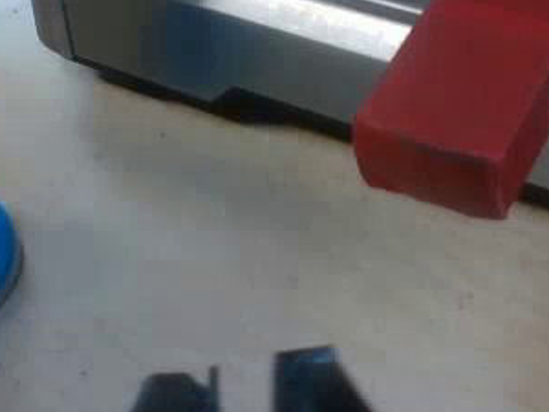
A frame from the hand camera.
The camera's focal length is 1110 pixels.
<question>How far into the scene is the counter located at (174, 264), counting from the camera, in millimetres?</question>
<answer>About 335 millimetres</answer>
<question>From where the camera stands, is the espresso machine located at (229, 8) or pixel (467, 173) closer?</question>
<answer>Pixel (467, 173)</answer>
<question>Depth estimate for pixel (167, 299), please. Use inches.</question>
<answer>About 13.0 inches</answer>
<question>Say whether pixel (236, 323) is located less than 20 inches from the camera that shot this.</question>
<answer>Yes</answer>
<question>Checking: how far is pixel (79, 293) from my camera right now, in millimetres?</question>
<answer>About 337 millimetres</answer>
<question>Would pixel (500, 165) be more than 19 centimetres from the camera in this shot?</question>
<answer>No</answer>
